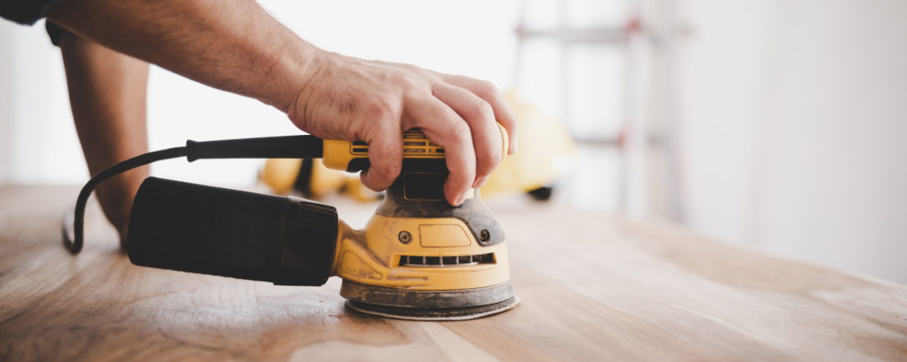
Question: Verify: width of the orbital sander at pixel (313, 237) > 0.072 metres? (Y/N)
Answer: Y

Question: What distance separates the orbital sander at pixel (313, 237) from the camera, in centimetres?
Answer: About 42.9 centimetres

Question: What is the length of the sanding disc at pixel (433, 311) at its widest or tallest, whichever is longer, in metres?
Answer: About 0.125 metres

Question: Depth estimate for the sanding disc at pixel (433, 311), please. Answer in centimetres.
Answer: About 43.4 centimetres

